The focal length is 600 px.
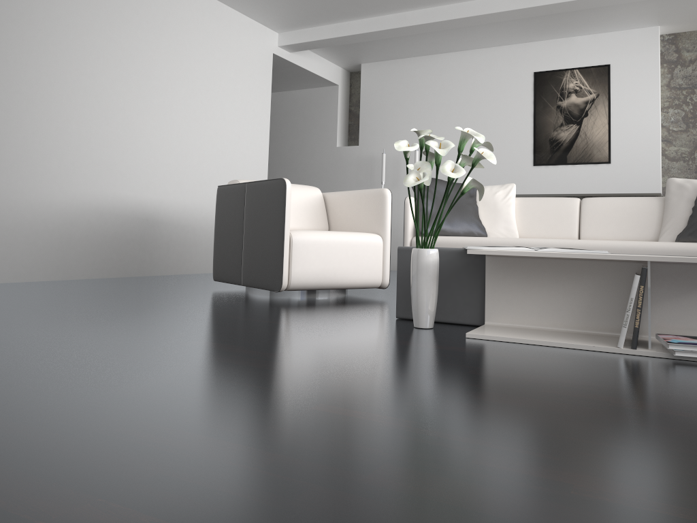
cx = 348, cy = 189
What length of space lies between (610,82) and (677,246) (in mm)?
2945

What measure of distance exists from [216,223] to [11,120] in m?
1.44

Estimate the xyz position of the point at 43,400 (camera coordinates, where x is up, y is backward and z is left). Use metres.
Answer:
(-0.42, -1.19, 0.60)

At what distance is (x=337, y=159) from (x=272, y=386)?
6.12 metres

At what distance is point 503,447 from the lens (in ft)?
3.27

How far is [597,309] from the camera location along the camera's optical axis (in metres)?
2.22

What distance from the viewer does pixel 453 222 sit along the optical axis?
4291mm

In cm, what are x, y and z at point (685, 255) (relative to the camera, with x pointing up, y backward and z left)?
(-38, -346, -194)

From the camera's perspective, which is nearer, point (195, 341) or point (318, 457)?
point (318, 457)

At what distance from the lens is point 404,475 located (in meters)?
0.87

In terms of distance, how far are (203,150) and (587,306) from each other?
3875 mm

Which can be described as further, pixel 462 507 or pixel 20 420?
pixel 20 420

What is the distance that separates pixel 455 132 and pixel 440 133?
18 centimetres

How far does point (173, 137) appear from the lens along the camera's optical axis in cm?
503

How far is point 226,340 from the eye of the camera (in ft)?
6.38

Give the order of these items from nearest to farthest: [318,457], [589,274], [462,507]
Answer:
[462,507]
[318,457]
[589,274]

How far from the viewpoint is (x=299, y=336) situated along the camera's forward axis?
2073mm

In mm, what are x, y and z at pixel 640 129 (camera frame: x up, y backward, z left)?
(580, -5818, -2831)

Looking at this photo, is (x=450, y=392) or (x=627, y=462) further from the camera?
(x=450, y=392)

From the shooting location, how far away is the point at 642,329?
215 cm

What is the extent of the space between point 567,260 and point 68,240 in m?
3.34

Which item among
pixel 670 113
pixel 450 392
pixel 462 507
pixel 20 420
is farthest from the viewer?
pixel 670 113

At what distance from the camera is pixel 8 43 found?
379 centimetres
